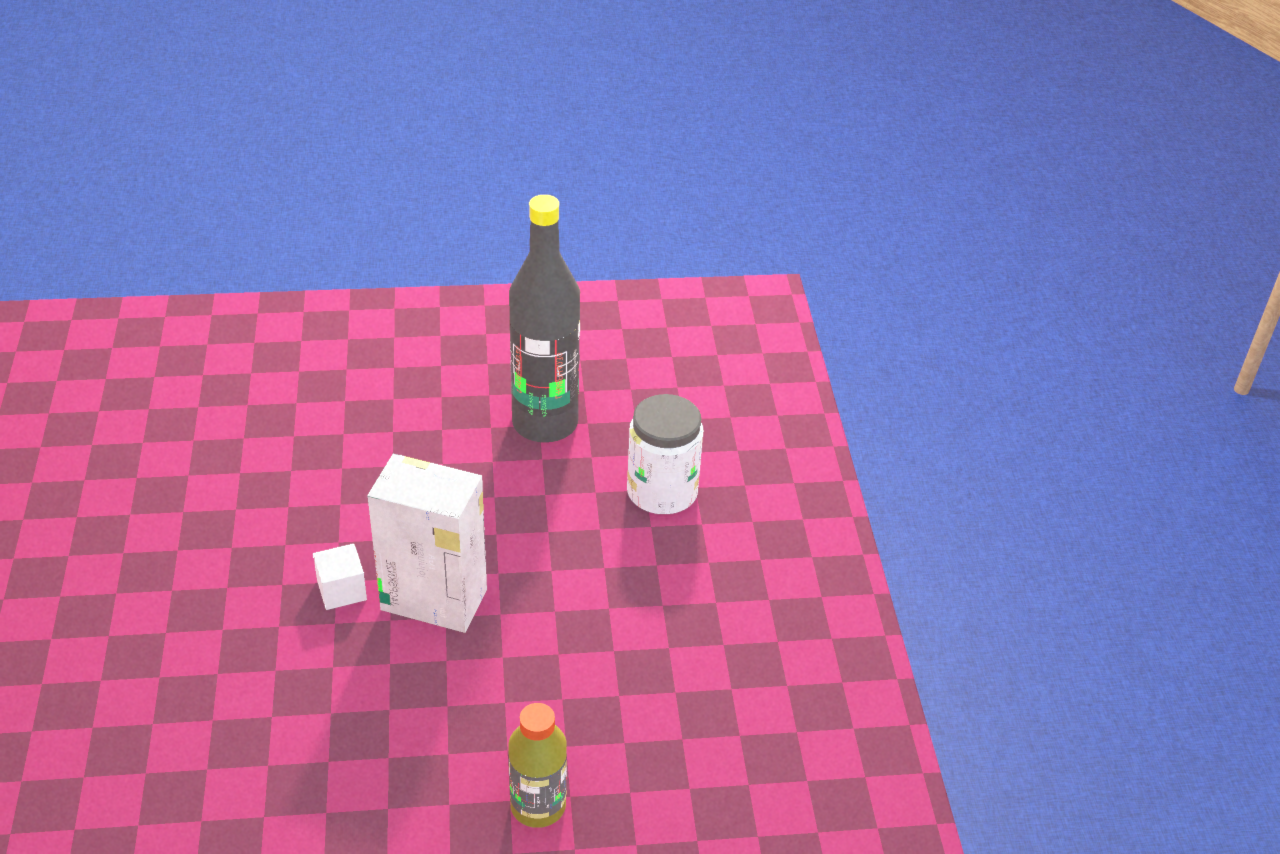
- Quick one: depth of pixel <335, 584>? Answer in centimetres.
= 159
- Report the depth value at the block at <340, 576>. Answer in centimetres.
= 159
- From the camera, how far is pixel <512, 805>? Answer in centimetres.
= 144
